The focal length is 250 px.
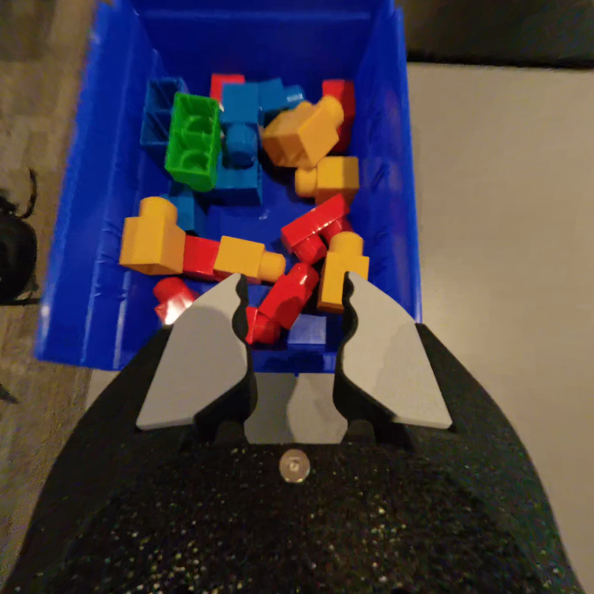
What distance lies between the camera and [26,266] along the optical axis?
1.040 meters

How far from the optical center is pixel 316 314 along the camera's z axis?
24.2 cm

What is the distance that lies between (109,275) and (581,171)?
462 mm

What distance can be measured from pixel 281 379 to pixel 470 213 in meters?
0.255

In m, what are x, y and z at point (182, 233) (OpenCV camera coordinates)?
(-0.098, -0.055, 0.213)

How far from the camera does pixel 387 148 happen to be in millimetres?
179

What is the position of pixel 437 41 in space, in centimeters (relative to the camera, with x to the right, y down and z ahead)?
(16.5, -29.9, 29.2)

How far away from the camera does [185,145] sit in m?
0.205

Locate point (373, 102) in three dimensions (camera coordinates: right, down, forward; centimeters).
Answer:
(6.2, -15.8, 20.3)

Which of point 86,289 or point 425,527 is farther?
point 86,289

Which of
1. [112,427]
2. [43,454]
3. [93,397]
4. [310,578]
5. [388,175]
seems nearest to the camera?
[310,578]

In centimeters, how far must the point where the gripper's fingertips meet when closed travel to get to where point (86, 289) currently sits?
13.9

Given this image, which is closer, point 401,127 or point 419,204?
point 401,127

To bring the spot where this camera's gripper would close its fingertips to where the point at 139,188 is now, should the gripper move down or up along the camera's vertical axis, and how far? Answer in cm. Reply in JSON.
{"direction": "up", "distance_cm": 8.1}

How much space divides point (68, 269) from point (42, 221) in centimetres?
139.3

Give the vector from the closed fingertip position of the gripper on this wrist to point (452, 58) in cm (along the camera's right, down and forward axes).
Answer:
(18.3, -27.0, 14.8)

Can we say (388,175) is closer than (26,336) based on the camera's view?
Yes

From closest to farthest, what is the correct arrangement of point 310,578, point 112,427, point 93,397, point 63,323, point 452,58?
point 310,578
point 112,427
point 63,323
point 93,397
point 452,58

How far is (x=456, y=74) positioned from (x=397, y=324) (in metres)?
0.358

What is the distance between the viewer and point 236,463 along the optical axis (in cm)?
5.0

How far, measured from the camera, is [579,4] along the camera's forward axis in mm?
299

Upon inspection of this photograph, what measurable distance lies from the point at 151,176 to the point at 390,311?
0.235 meters

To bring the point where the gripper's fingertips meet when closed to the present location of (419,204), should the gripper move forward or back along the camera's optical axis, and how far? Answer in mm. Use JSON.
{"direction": "forward", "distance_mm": 117}

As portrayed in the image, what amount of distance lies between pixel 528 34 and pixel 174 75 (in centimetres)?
40.7

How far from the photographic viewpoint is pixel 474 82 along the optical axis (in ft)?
0.929

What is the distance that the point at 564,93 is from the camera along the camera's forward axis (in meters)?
0.281

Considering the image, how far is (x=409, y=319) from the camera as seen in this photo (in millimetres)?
96
